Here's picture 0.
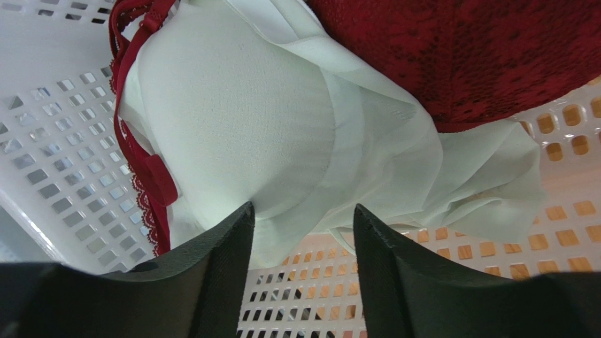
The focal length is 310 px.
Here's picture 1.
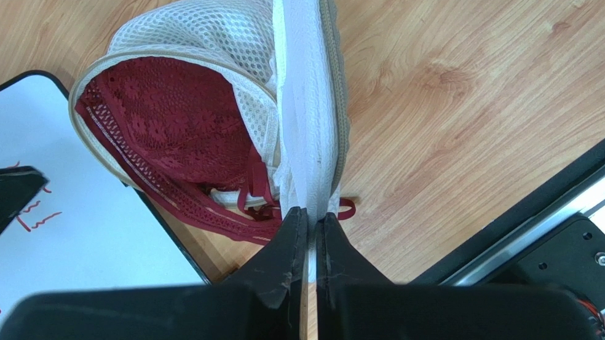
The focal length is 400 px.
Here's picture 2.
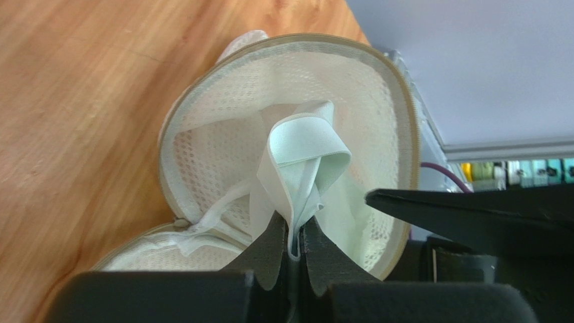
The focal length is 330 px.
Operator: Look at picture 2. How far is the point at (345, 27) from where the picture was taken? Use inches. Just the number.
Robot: 15.1
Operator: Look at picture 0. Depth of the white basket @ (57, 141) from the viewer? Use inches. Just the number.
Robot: 7.2
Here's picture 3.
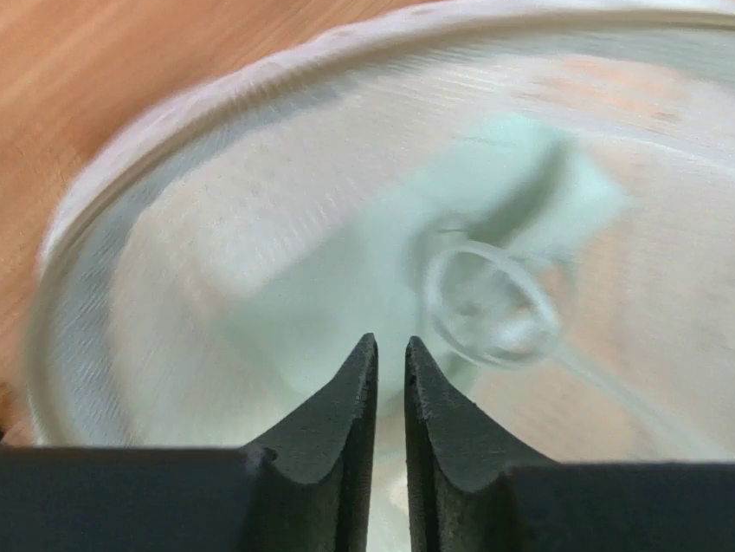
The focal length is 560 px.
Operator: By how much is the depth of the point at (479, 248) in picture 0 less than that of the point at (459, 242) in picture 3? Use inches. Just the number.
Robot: 2.5
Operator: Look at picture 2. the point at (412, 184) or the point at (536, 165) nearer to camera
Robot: point at (412, 184)
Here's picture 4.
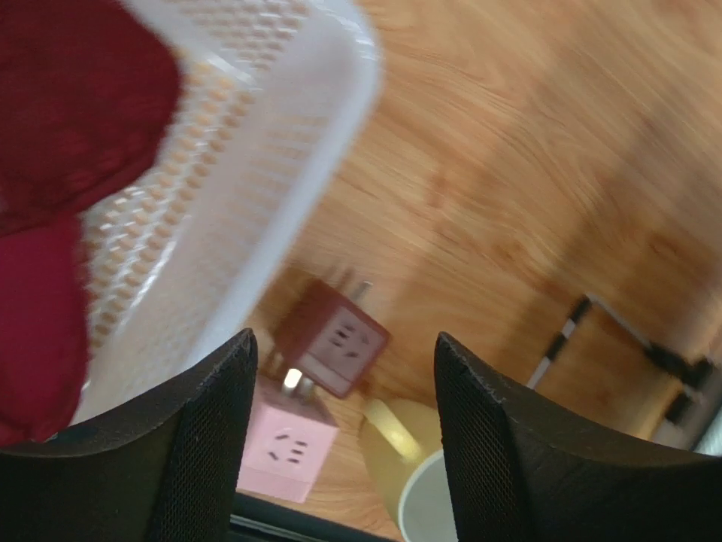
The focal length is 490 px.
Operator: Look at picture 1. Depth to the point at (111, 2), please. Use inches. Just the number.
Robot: 15.9
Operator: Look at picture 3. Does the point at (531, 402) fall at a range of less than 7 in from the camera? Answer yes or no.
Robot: No.
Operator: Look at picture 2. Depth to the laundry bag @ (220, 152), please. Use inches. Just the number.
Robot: 7.6
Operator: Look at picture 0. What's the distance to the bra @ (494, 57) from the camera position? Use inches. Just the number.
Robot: 4.2
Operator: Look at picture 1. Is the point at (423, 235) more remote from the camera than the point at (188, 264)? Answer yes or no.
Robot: No.
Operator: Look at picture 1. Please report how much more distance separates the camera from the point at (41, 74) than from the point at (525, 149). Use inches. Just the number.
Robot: 4.1
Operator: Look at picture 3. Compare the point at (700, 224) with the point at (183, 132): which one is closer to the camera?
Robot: point at (183, 132)
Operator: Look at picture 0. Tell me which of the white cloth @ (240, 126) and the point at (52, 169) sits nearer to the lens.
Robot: white cloth @ (240, 126)
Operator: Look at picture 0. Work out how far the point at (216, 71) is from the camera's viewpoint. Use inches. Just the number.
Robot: 5.4
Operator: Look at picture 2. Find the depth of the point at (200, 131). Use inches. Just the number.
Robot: 7.4
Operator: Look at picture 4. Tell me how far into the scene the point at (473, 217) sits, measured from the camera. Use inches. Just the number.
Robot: 15.8
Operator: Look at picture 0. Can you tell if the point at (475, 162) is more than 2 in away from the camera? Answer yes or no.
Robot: Yes.
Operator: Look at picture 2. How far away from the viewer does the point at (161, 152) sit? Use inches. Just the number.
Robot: 7.2
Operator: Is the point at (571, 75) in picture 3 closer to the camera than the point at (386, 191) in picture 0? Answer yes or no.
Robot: No.
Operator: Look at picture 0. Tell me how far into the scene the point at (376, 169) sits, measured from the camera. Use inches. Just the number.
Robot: 5.7
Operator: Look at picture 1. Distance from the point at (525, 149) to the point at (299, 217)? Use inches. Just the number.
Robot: 10.1
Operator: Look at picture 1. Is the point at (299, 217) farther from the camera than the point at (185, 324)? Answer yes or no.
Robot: Yes.
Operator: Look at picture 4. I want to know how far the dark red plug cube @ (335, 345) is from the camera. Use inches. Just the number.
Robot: 12.6
